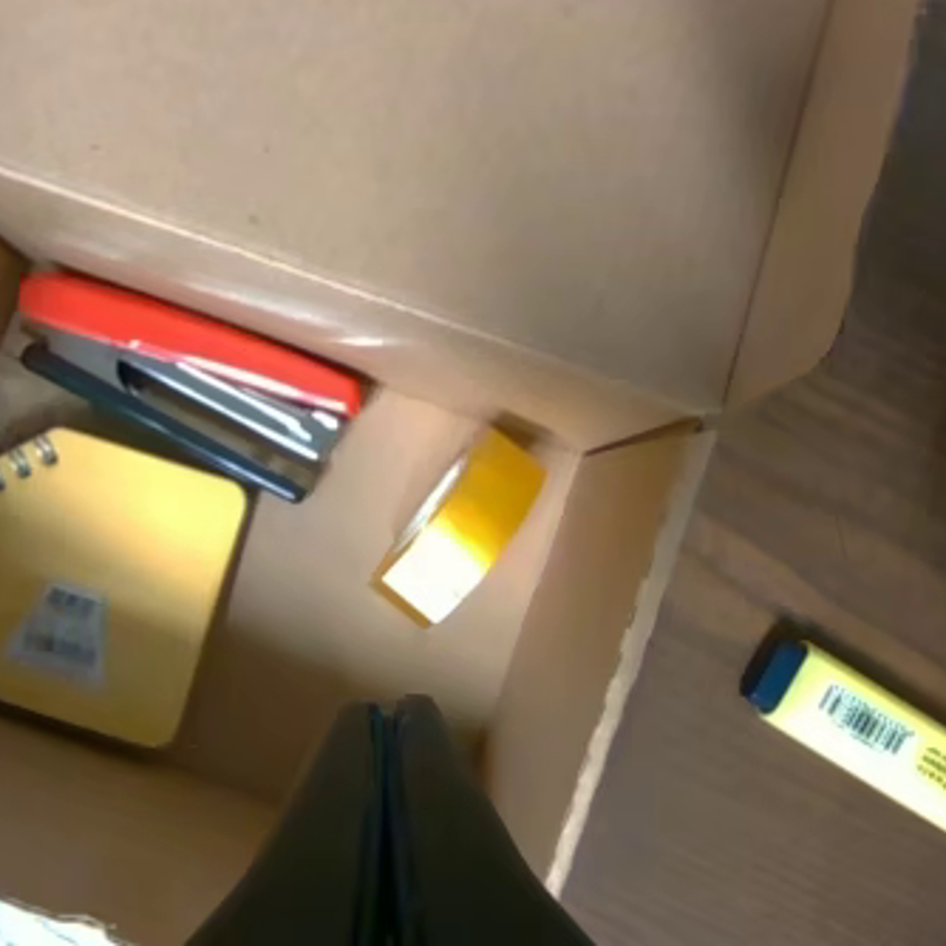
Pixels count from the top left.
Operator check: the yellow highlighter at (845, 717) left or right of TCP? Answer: right
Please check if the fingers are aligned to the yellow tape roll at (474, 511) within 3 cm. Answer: no
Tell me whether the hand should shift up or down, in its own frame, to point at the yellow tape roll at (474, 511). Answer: down
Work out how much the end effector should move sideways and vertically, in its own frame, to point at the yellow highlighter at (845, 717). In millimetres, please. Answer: 133 mm to the right, 111 mm down
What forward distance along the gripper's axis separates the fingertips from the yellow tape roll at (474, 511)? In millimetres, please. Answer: around 133 mm
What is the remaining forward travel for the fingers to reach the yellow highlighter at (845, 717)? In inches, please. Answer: around 5.2 in
